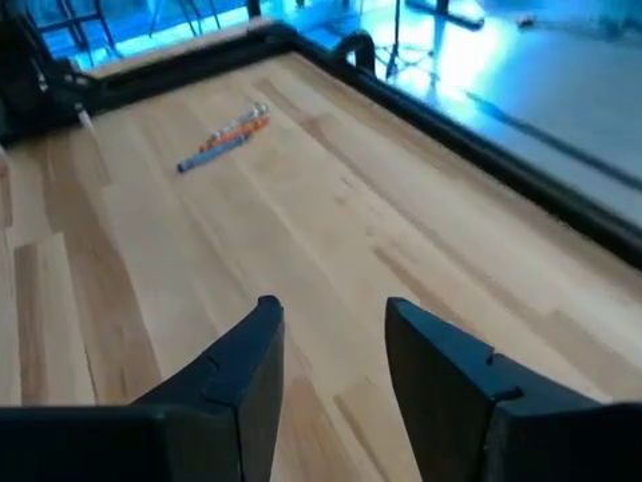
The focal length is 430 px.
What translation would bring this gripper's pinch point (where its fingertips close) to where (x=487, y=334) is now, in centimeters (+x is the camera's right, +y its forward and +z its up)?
(10.3, 17.7, -4.2)

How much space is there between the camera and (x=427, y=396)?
0.263 feet

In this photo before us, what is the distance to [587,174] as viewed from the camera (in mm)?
1740

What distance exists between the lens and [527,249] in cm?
33.5

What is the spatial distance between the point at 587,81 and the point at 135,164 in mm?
2503

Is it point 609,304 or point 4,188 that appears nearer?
point 609,304

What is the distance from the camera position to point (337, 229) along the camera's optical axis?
0.367 m

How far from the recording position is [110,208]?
0.412 m

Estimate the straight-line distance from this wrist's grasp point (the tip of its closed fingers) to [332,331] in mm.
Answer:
192

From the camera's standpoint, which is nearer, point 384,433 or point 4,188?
point 384,433

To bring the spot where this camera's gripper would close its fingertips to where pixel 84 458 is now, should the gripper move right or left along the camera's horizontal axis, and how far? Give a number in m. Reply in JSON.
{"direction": "left", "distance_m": 0.024}

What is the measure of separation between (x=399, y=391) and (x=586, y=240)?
1.004 feet

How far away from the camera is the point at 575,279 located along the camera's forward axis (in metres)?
0.312

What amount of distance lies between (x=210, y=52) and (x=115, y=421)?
691 mm

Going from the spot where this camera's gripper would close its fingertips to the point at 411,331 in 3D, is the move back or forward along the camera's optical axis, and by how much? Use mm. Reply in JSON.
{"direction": "back", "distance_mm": 24}

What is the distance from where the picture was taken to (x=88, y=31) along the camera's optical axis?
9.713 feet

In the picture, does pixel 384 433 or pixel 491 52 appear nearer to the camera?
pixel 384 433

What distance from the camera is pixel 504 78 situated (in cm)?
235.2

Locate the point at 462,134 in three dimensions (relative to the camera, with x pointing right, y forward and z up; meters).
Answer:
(0.135, 0.424, 0.103)

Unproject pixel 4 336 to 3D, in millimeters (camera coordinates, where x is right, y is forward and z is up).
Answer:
(-238, 311, -72)

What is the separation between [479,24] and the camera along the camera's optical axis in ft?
9.466

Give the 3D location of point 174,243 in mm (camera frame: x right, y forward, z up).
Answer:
(-127, 370, -2)

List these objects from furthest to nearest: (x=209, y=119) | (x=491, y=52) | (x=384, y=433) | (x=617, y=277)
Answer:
1. (x=491, y=52)
2. (x=209, y=119)
3. (x=617, y=277)
4. (x=384, y=433)

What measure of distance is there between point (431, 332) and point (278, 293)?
0.804 ft

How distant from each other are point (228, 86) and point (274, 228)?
30.1 cm

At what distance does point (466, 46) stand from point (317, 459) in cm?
290.4

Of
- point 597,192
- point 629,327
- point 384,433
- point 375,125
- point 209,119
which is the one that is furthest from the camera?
point 597,192
